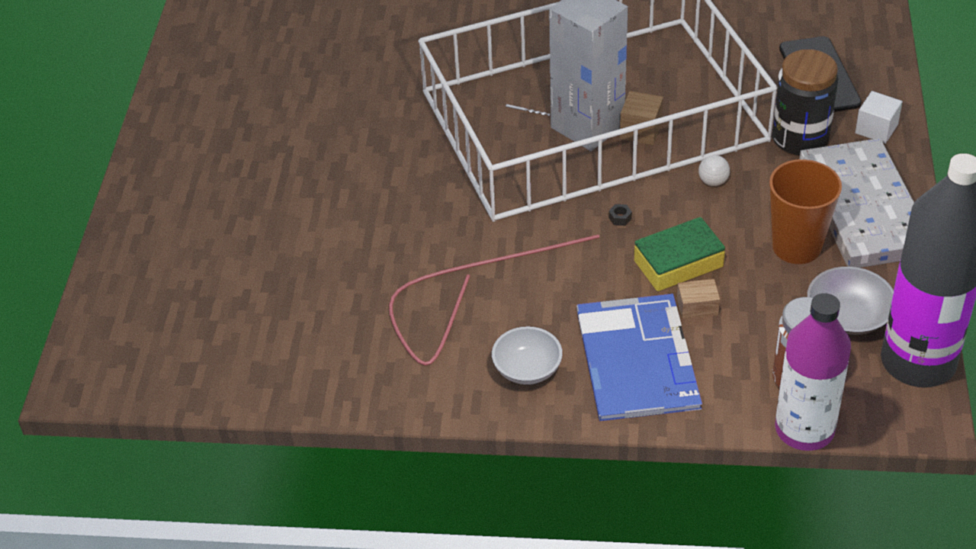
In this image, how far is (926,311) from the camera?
177.9 cm

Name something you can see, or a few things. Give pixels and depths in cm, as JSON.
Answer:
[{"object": "sponge", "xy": [679, 253], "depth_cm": 198.2}, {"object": "ball", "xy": [714, 170], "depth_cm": 208.2}]

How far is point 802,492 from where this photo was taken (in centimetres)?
256.3

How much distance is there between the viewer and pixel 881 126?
2.137m

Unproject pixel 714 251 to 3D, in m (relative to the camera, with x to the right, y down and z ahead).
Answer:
(0.276, -0.028, 1.982)

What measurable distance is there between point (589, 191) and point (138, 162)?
60.9 centimetres

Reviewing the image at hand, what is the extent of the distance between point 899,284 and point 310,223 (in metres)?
0.749

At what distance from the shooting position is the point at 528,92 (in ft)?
7.391

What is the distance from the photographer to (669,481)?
2.587 meters

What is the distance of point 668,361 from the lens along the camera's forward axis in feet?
6.229

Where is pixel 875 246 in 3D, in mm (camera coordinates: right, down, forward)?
(477, -34, 1993)

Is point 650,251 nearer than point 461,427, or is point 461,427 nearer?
point 461,427

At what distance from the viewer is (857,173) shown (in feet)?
6.834

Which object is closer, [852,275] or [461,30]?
[852,275]

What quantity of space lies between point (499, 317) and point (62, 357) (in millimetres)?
528

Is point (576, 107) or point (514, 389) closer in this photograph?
point (514, 389)

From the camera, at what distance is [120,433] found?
1.892m

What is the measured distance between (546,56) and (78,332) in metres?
0.763
